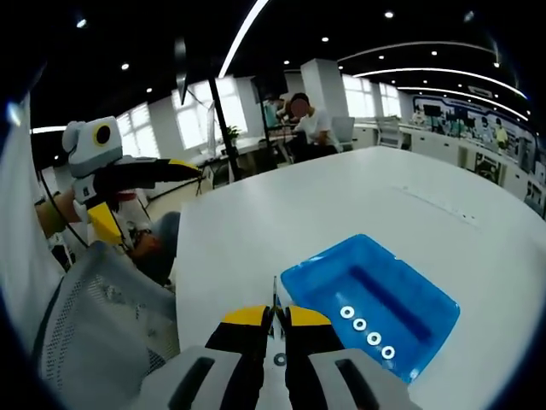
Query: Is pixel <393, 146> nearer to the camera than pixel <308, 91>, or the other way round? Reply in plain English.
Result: Pixel <393, 146>, I think.
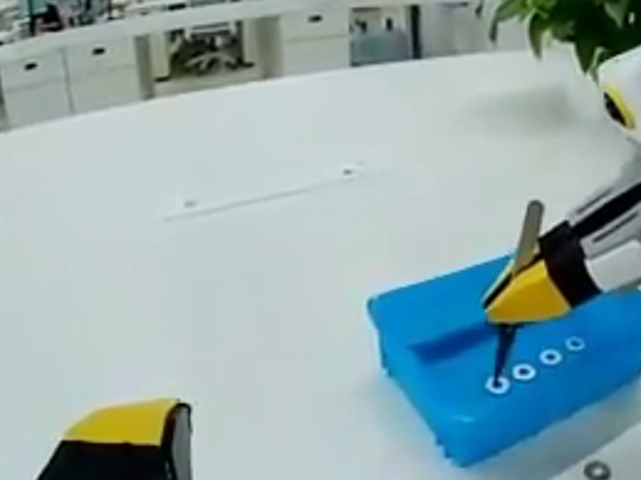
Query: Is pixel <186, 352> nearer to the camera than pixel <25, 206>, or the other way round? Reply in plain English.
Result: Pixel <186, 352>, I think.
